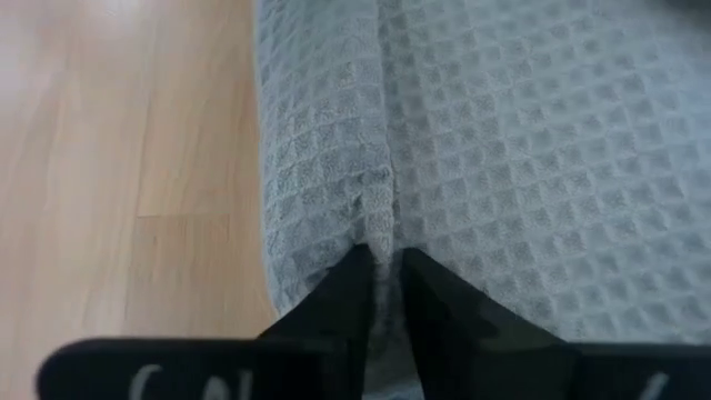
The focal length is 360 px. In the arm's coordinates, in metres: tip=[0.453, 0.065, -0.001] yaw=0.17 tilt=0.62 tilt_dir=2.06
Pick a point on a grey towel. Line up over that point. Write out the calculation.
Grey towel: pixel (376, 227)
Going straight down, the gripper lands at: (392, 263)
Error right in the picture ~ -0.002 m
Error up in the picture ~ 0.008 m
Picture right, in the arm's axes = (cos(yaw), sin(yaw)) = (cos(0.17), sin(0.17)) = (0.986, 0.169)
Picture up, in the arm's axes = (-sin(yaw), cos(yaw)) = (-0.169, 0.986)
Move = error right * picture right + error up * picture up = -0.002 * (0.986, 0.169) + 0.008 * (-0.169, 0.986) = (-0.003, 0.008) m
Goal = tip + move = (0.453, 0.065) + (-0.003, 0.008) = (0.450, 0.073) m
Distance to move = sqrt((-0.003)**2 + 0.008**2) = 0.009 m
Already lined up (within 0.02 m)? 0.009 < 0.02, so yes
